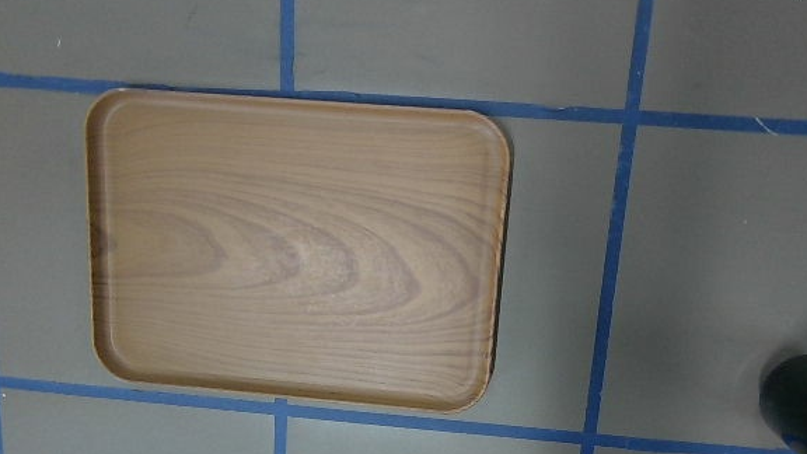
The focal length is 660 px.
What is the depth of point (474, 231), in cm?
47.2
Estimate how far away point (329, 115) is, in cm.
46.4
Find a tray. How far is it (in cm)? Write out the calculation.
Location: (292, 247)
Edge pixels: (92, 236), (500, 264)
Apparent size = √((500 - 92)² + (264 - 236)²) = 409 px
Actual size ≈ 30.7 cm
Distance = focal length × actual size / apparent size = 660 × 30.7 / 409 = 49.5 cm
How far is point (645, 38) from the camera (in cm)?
43.8
